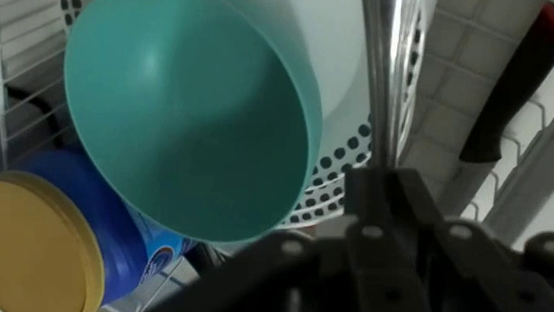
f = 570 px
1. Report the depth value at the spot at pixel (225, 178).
408mm
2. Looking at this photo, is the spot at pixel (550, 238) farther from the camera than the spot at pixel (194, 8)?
no
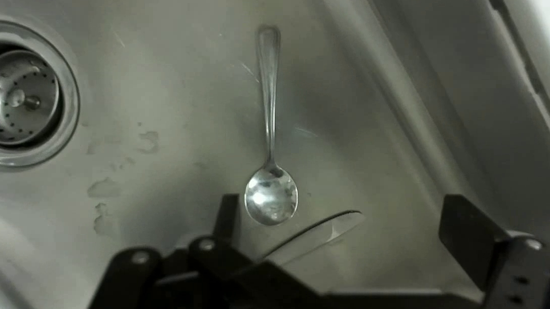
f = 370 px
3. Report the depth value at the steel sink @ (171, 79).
297mm
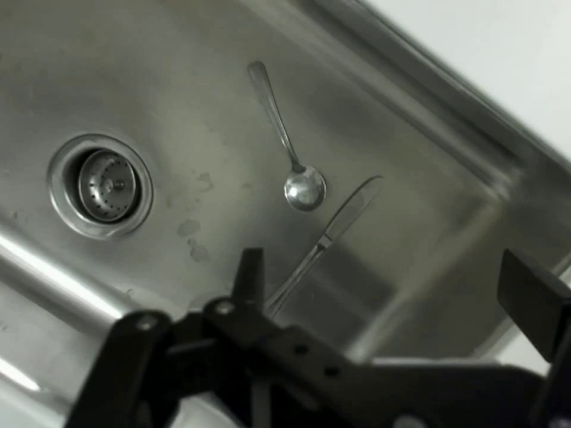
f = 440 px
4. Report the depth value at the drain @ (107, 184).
485mm
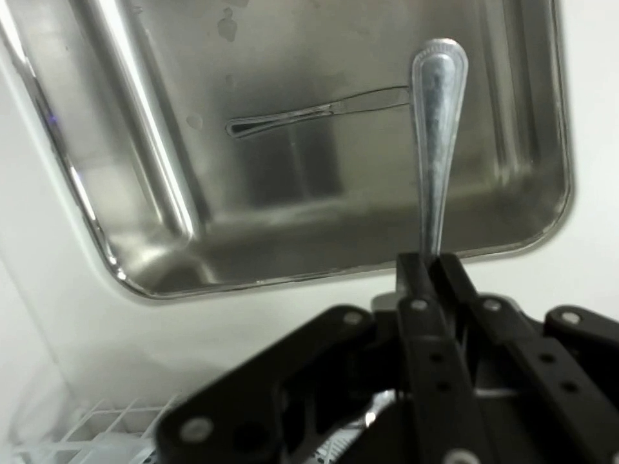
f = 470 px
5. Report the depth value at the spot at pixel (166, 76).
526mm
